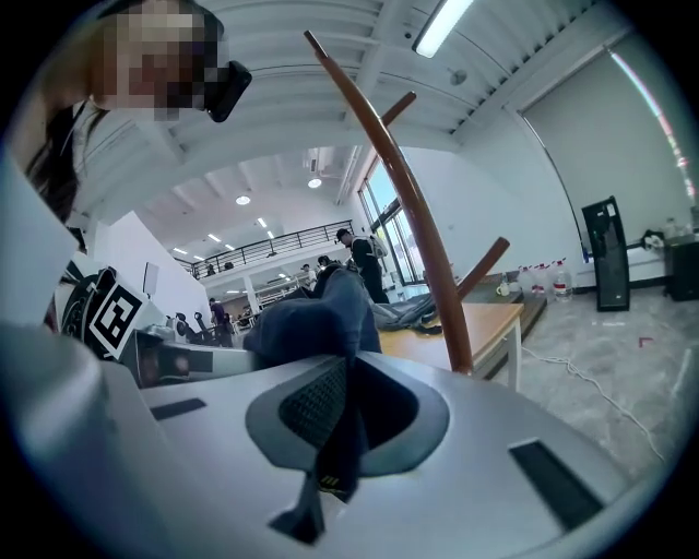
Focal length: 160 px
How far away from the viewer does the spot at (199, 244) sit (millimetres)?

Its depth is about 5770 millimetres.

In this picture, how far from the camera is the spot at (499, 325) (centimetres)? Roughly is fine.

Estimated at 50 centimetres.

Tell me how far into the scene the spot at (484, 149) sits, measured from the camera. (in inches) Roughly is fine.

68 inches from the camera.

